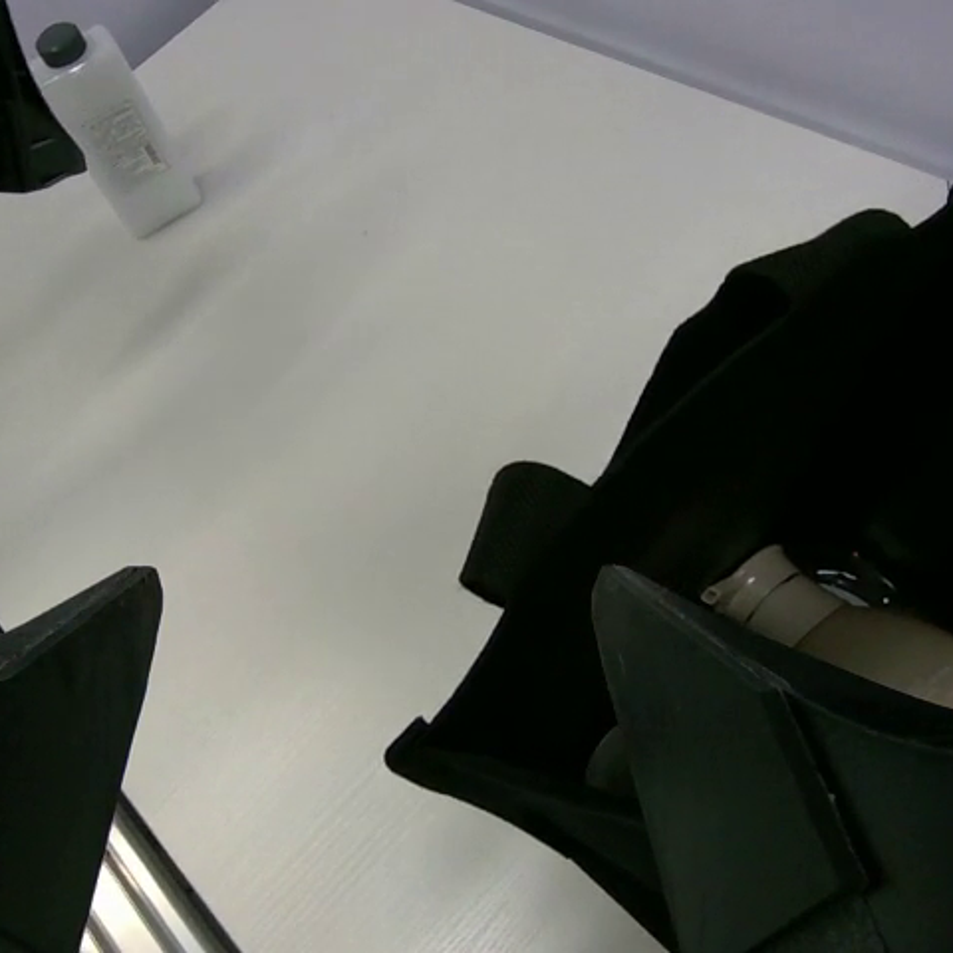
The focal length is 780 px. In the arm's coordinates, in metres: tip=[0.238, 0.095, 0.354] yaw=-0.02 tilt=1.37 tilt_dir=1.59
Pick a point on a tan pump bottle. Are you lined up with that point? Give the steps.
Tan pump bottle: at (852, 636)
Where the gripper would land if it went straight down: (503, 798)
Offset right in the picture ≈ 0.168 m
Offset up in the picture ≈ 0.051 m
Picture right, in the arm's axes = (cos(yaw), sin(yaw)) = (cos(-0.02), sin(-0.02)) = (1.000, -0.020)
Picture up, in the arm's axes = (-sin(yaw), cos(yaw)) = (0.020, 1.000)
Move = offset right × picture right + offset up × picture up = 0.168 × (1.000, -0.020) + 0.051 × (0.020, 1.000) = (0.169, 0.048) m
New position = tip + move = (0.238, 0.095) + (0.169, 0.048) = (0.407, 0.143) m
Length of the move = √(0.169² + 0.048²) = 0.176 m
Lined up (within 0.02 m)? 0.176 ≥ 0.02, so no
